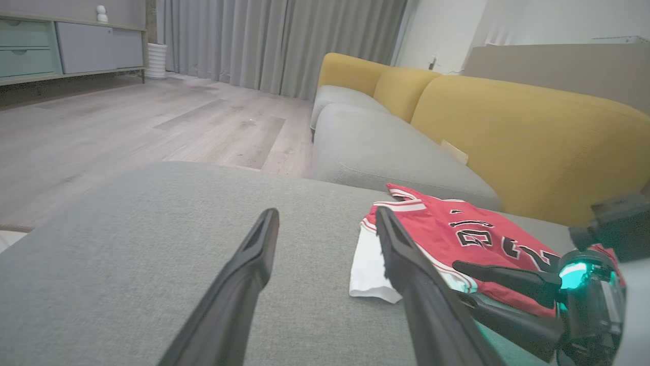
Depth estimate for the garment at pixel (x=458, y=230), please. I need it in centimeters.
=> 36.3 cm
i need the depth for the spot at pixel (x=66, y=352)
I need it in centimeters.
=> 16.0 cm
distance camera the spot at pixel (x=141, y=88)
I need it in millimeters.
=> 2368 mm
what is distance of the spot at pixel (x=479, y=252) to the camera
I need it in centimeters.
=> 32.5 cm
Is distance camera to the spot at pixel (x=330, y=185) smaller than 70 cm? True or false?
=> True
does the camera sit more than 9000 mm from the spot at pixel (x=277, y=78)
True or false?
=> False
